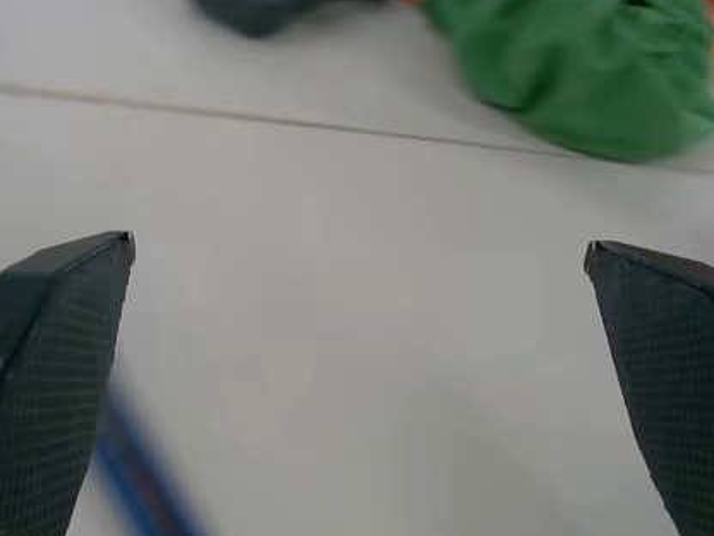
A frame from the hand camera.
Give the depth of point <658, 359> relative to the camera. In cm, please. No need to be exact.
around 9cm
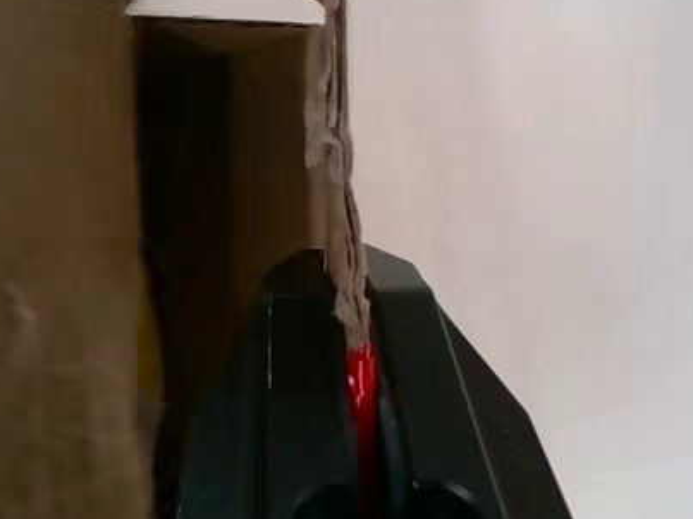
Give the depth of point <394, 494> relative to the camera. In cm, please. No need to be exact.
around 6cm
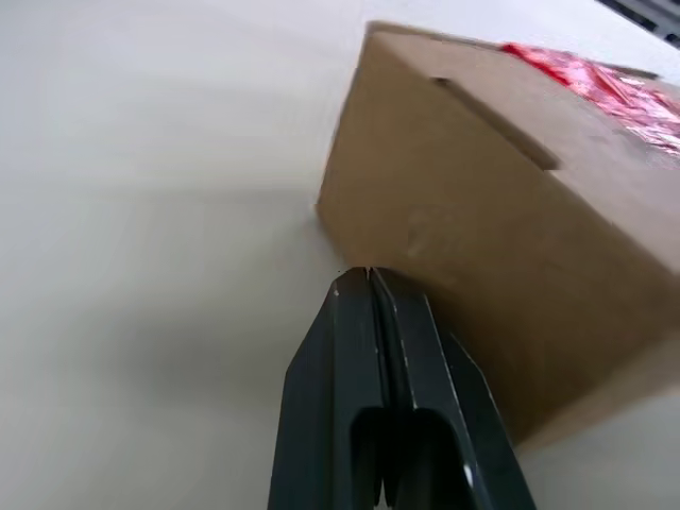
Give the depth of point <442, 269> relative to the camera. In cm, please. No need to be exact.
around 8cm
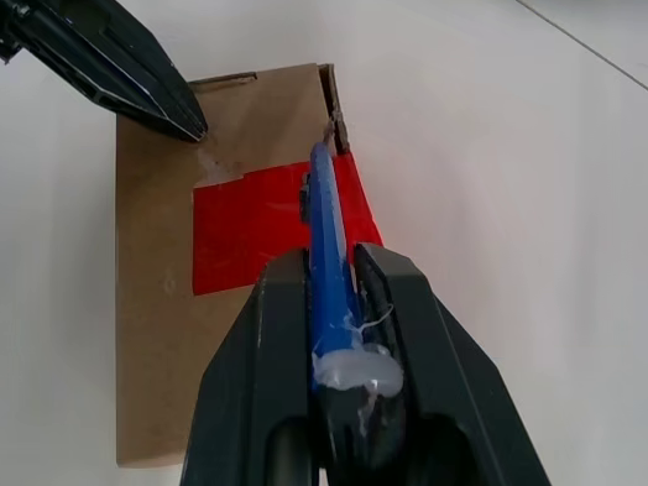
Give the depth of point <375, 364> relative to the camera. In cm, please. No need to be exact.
around 6cm
